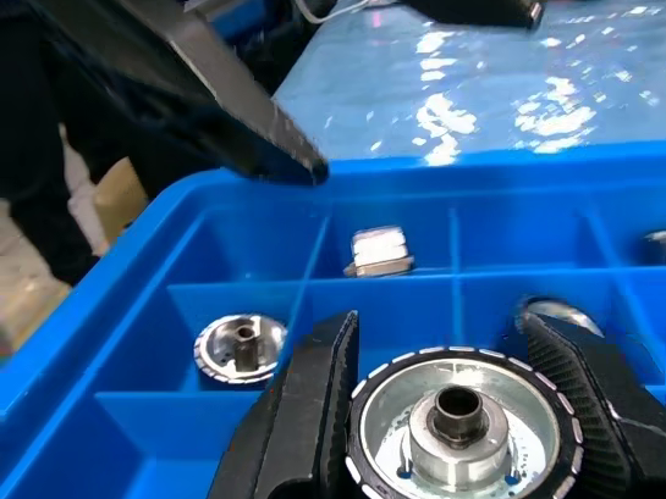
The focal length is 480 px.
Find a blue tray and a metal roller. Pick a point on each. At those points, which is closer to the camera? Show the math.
Blue tray: pixel (115, 431), depth ≈ 14.2 cm
Metal roller: pixel (466, 452), depth ≈ 6.7 cm
Comparison: 6.7 < 14.2
Closer to the camera: metal roller
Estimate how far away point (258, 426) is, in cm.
6.5
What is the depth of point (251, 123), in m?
0.08
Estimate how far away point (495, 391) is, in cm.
8.2
